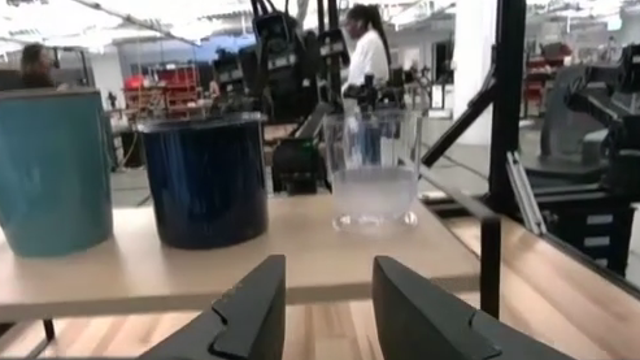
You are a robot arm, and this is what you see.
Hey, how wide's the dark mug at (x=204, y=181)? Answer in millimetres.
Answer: 82
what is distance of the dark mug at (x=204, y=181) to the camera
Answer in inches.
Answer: 11.1
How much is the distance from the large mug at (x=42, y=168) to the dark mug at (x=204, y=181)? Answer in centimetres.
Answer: 11.0
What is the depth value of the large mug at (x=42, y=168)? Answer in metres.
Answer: 0.282
